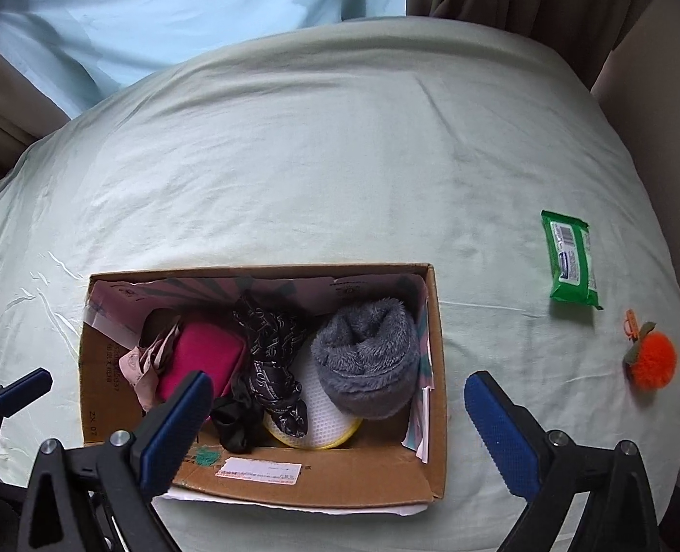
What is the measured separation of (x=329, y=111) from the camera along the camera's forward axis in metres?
0.377

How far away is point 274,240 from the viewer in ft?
1.051

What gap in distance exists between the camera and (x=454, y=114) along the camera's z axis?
1.171 feet

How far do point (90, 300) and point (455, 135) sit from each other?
1.525ft

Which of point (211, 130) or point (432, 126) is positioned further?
point (211, 130)

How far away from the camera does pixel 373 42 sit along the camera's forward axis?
0.388m

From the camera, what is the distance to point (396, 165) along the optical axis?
0.337m

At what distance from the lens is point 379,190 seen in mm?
329

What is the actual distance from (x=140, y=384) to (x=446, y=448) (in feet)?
0.860

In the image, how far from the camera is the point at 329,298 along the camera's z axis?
24.1 cm

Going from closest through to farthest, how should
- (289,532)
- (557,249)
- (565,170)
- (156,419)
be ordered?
(156,419) < (289,532) < (557,249) < (565,170)

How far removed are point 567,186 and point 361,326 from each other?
13.75 inches

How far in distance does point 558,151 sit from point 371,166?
0.955ft

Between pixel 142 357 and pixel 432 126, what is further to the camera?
pixel 432 126

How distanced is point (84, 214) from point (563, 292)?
0.702 metres

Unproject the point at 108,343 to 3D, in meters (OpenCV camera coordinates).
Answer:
(-0.237, 0.066, 0.234)

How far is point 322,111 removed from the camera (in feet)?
1.243

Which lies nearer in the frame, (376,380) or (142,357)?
(376,380)

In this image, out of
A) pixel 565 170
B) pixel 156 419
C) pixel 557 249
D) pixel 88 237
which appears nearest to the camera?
pixel 156 419

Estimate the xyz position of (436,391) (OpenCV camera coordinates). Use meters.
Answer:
(0.063, 0.074, 0.175)

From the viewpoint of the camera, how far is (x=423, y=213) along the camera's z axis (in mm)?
315

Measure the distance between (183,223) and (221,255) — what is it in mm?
81

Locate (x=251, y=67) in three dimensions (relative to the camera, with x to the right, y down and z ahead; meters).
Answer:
(-0.148, -0.357, 0.402)
